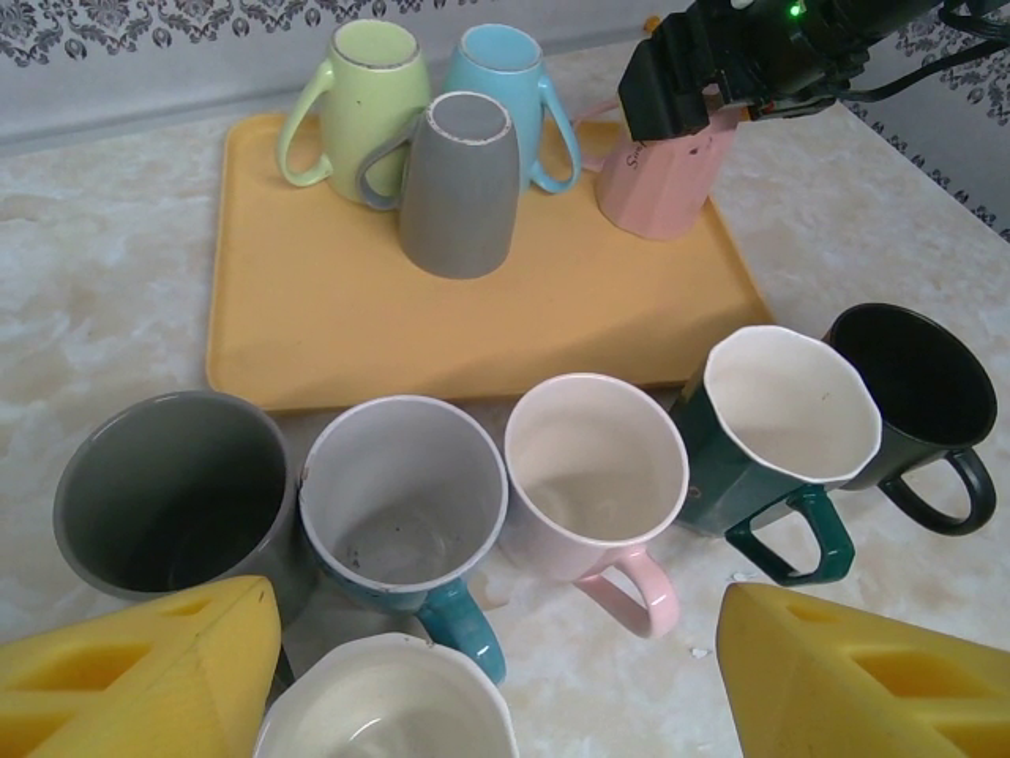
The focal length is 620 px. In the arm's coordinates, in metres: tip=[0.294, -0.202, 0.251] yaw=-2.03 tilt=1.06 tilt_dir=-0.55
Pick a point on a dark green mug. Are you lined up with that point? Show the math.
Dark green mug: pixel (777, 419)
Where the gripper would land if lowered vertically: (414, 741)
Offset right in the image ≈ 0.178 m
Offset up in the image ≈ 0.149 m
Image right, in the arm's axes = (cos(yaw), sin(yaw)) = (cos(-2.03), sin(-2.03)) = (-0.443, -0.896)
Image up, in the arm's axes = (-sin(yaw), cos(yaw)) = (0.896, -0.443)
Move = offset right × image right + offset up × image up = 0.178 × (-0.443, -0.896) + 0.149 × (0.896, -0.443) = (0.055, -0.225) m
New position = tip + move = (0.294, -0.202) + (0.055, -0.225) = (0.349, -0.427) m
Length of the move = √(0.055² + (-0.225)²) = 0.232 m
Lined up (within 0.02 m)? 0.232 ≥ 0.02, so no
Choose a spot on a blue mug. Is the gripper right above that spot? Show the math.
Blue mug: pixel (496, 59)
Where the gripper would land if lowered vertically: (414, 741)
Offset right in the image ≈ 0.016 m
Offset up in the image ≈ 0.381 m
Image right, in the arm's axes = (cos(yaw), sin(yaw)) = (cos(-2.03), sin(-2.03)) = (-0.443, -0.896)
Image up, in the arm's axes = (-sin(yaw), cos(yaw)) = (0.896, -0.443)
Move = offset right × image right + offset up × image up = 0.016 × (-0.443, -0.896) + 0.381 × (0.896, -0.443) = (0.334, -0.183) m
New position = tip + move = (0.294, -0.202) + (0.334, -0.183) = (0.628, -0.385) m
Length of the move = √(0.334² + (-0.183)²) = 0.381 m
Lined up (within 0.02 m)? 0.381 ≥ 0.02, so no
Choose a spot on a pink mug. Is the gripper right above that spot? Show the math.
Pink mug: pixel (654, 185)
Where the gripper would land if lowered vertically: (414, 741)
Offset right in the image ≈ 0.139 m
Offset up in the image ≈ 0.346 m
Image right, in the arm's axes = (cos(yaw), sin(yaw)) = (cos(-2.03), sin(-2.03)) = (-0.443, -0.896)
Image up, in the arm's axes = (-sin(yaw), cos(yaw)) = (0.896, -0.443)
Move = offset right × image right + offset up × image up = 0.139 × (-0.443, -0.896) + 0.346 × (0.896, -0.443) = (0.248, -0.278) m
New position = tip + move = (0.294, -0.202) + (0.248, -0.278) = (0.542, -0.480) m
Length of the move = √(0.248² + (-0.278)²) = 0.373 m
Lined up (within 0.02 m)? 0.373 ≥ 0.02, so no
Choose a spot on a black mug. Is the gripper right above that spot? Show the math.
Black mug: pixel (931, 387)
Where the gripper would land if lowered vertically: (414, 741)
Offset right in the image ≈ 0.270 m
Offset up in the image ≈ 0.171 m
Image right, in the arm's axes = (cos(yaw), sin(yaw)) = (cos(-2.03), sin(-2.03)) = (-0.443, -0.896)
Image up, in the arm's axes = (-sin(yaw), cos(yaw)) = (0.896, -0.443)
Move = offset right × image right + offset up × image up = 0.270 × (-0.443, -0.896) + 0.171 × (0.896, -0.443) = (0.034, -0.318) m
New position = tip + move = (0.294, -0.202) + (0.034, -0.318) = (0.328, -0.520) m
Length of the move = √(0.034² + (-0.318)²) = 0.320 m
Lined up (within 0.02 m)? 0.320 ≥ 0.02, so no
